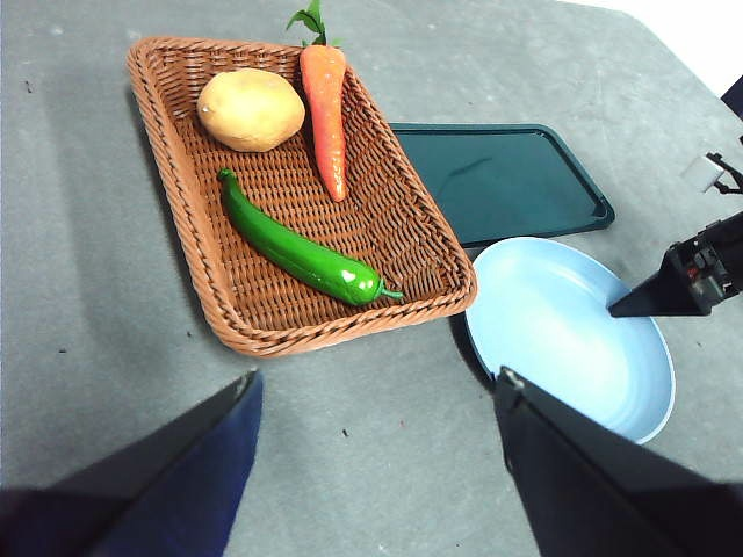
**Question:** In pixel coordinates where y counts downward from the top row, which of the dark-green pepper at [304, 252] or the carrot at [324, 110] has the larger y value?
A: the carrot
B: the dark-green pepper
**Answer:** B

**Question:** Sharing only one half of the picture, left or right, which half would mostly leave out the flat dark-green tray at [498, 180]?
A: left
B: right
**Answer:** A

